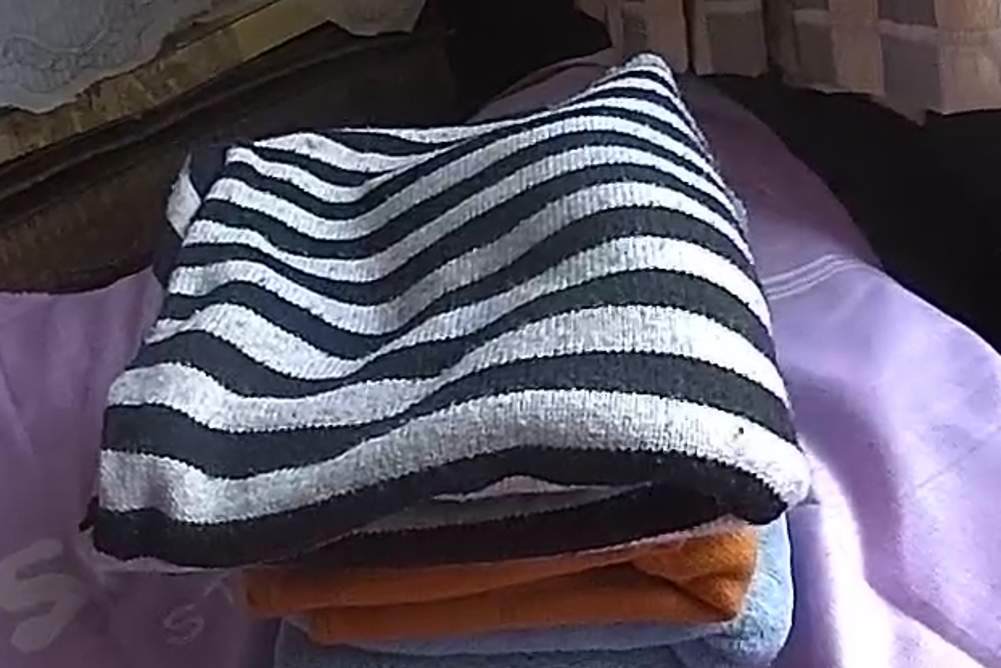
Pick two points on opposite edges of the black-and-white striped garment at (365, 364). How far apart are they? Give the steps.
Physical span: about 18.6 cm
Edges: (103, 422), (756, 278)
Span in pixels = sqrt((756 - 103)^2 + (422 - 278)^2) = 669 px
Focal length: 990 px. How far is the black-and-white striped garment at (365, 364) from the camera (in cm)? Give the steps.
Depth = focal length * physical span / span in pixels = 990 * 18.6 / 669 = 27.5 cm
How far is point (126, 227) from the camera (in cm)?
79.0
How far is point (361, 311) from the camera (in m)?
0.312
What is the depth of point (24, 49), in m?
0.672
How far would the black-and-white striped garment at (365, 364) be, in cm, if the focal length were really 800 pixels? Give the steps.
Depth = focal length * physical span / span in pixels = 800 * 18.6 / 669 = 22.2 cm
